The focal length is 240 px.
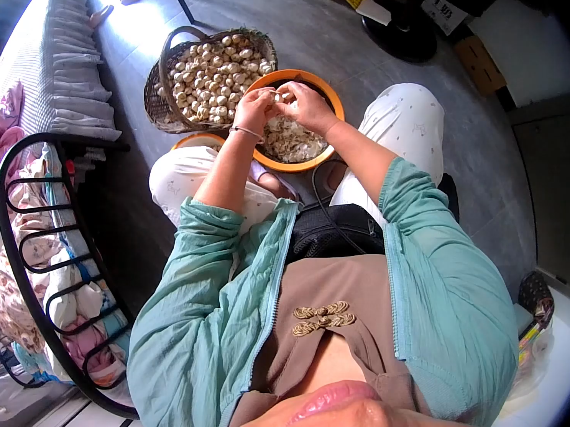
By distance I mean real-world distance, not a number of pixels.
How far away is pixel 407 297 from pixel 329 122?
315mm

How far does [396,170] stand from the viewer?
1.108 ft

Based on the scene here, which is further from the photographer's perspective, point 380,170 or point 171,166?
point 171,166

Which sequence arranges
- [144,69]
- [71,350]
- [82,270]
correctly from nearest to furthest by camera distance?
[71,350] → [82,270] → [144,69]

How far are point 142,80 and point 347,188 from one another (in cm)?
104.5

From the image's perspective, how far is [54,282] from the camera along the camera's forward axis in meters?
0.35

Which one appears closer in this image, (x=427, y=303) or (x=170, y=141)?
(x=427, y=303)

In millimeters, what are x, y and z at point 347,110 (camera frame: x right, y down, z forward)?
(255, -399, 837)

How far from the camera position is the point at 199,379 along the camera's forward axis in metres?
0.15

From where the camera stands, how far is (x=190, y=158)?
433 millimetres

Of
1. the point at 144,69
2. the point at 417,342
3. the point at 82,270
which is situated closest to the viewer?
the point at 417,342

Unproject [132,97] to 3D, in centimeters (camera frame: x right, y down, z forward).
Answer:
(-71.0, -57.3, 85.3)

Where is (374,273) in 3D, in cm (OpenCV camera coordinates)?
(10.2, 6.7, 24.7)

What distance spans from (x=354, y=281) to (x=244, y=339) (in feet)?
0.44

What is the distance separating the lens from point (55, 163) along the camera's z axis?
44.9 centimetres

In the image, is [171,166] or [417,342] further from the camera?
[171,166]

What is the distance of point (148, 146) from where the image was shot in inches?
34.91

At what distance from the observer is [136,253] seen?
909 mm

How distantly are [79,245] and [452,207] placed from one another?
3.057 feet

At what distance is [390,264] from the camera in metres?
0.24

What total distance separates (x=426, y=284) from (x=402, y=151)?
0.881 ft

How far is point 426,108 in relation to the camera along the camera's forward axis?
335 mm

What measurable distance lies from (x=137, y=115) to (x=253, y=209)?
87.2 cm
